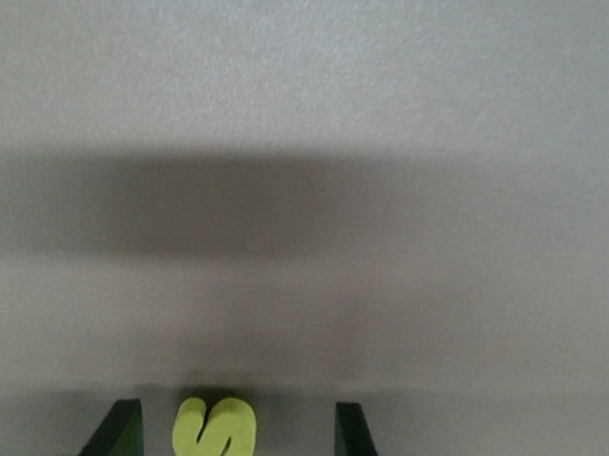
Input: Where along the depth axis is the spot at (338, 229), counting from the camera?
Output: Approx. 6 in.
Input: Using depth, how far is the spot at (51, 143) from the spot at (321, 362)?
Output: Approx. 4 in.
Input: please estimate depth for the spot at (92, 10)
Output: Approx. 6 in.
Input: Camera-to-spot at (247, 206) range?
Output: Approx. 6 in.
